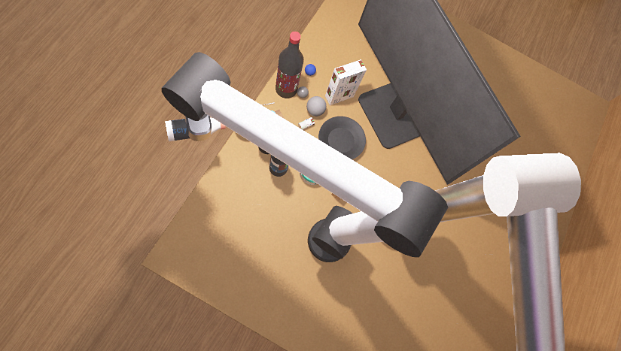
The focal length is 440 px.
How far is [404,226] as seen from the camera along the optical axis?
0.80 meters

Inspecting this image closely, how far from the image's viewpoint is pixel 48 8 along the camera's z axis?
2276 mm

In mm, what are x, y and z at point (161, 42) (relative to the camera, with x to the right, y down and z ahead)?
(-772, -691, 2303)

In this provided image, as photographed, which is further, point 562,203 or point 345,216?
point 345,216

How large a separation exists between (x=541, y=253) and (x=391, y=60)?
0.85 meters

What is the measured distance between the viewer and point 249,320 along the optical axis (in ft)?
4.20

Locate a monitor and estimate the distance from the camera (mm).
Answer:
(430, 86), 1251 mm

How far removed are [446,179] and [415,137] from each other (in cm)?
22.5

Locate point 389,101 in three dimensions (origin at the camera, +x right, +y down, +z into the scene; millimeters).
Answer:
(277, -258, 1549)

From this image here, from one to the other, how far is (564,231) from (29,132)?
227.6 centimetres

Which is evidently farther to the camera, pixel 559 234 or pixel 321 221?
pixel 559 234

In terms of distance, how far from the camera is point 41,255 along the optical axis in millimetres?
1916

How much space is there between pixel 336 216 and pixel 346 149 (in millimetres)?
340

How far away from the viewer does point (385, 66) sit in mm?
1441

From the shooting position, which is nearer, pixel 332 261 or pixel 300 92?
pixel 332 261

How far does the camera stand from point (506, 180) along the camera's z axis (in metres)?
0.71

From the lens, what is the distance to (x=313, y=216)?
1.40 metres

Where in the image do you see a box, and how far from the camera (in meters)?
(345, 82), 1.394 meters

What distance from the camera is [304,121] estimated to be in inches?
57.77

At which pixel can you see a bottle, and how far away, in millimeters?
[290, 68], 1331 millimeters

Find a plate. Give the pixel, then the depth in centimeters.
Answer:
(343, 136), 149.2 centimeters
